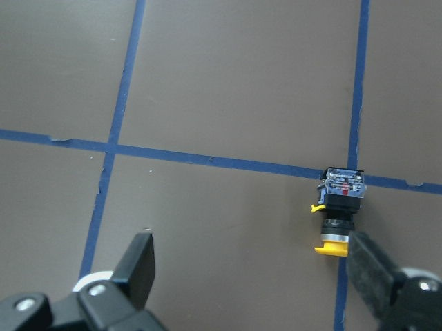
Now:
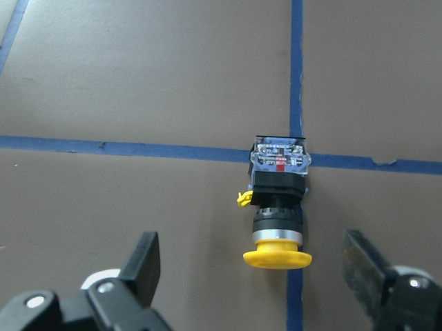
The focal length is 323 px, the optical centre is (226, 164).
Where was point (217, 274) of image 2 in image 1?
[293, 255]
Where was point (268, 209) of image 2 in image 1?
[335, 221]
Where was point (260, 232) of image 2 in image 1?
[327, 235]
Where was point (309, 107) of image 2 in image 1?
[364, 137]
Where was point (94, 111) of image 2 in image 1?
[203, 131]
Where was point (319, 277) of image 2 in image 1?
hidden
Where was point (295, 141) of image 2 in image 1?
[356, 172]
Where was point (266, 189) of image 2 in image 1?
[335, 207]
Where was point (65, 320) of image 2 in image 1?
on the gripper
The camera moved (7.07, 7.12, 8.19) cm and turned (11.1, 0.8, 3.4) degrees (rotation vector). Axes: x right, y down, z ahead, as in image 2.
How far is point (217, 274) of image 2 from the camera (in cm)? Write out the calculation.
In image 1: (293, 255)
Lens distortion: small
With the camera's turn undone = (293, 255) rotated by (-11.1, -0.8, -3.4) degrees = (301, 322)
Parallax in x = 301 - 217 = 84 px
Pixels from centre = 301 - 226 = 75 px
Depth = (focal length × move right - pixels from centre × move ahead) / parallax = (323 × 7.07 - 75 × 8.19) / 84 = (2283.61 - 614.25) / 84 = 1669.36 / 84 = 19.9 cm
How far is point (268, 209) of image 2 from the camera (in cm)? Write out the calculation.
In image 1: (335, 221)
Lens distortion: small
With the camera's turn undone = (335, 221) rotated by (-11.1, -0.8, -3.4) degrees = (341, 281)
Parallax in x = 341 - 268 = 73 px
Pixels from centre = 341 - 226 = 115 px
Depth = (focal length × move right - pixels from centre × move ahead) / parallax = (323 × 7.07 - 115 × 8.19) / 73 = (2283.61 - 941.85) / 73 = 1341.76 / 73 = 18.4 cm
